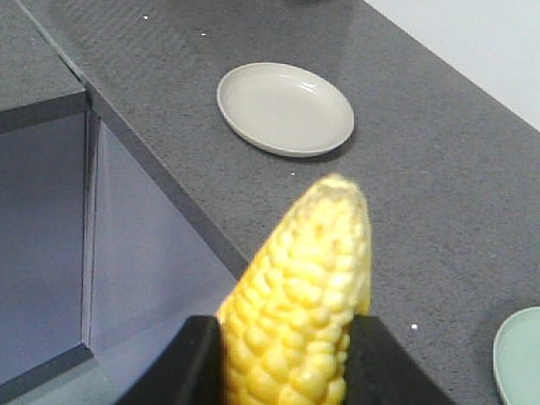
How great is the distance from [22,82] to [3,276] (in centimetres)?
36.3

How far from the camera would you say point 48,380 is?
4.654 feet

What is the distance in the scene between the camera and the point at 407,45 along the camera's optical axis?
1118 millimetres

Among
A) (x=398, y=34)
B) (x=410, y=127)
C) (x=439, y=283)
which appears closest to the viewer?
(x=439, y=283)

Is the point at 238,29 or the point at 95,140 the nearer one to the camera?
the point at 95,140

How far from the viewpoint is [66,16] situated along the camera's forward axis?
0.947 m

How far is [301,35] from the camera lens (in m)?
1.058

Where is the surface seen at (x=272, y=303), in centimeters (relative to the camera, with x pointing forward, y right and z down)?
(11.2, 0.0, 1.8)

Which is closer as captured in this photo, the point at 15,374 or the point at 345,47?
the point at 345,47

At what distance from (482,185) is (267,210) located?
1.086ft

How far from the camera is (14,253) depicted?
1013 millimetres

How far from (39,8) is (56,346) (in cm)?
70.5

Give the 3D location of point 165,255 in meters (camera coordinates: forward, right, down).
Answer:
(0.872, -0.144, 0.075)

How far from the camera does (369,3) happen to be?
47.12 inches

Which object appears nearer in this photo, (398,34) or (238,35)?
(238,35)

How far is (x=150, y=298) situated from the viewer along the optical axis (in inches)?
38.17

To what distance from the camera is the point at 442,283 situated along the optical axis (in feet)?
2.415

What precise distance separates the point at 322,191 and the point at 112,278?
99.6cm

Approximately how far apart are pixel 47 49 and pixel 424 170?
553 millimetres

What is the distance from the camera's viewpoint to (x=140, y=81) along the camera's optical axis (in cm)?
88.0

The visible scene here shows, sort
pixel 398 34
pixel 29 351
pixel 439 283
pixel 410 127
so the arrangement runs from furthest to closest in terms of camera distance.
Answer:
1. pixel 29 351
2. pixel 398 34
3. pixel 410 127
4. pixel 439 283

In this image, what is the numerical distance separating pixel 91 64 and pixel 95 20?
110 mm

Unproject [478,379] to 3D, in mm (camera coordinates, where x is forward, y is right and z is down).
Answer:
(653, 219, 186)
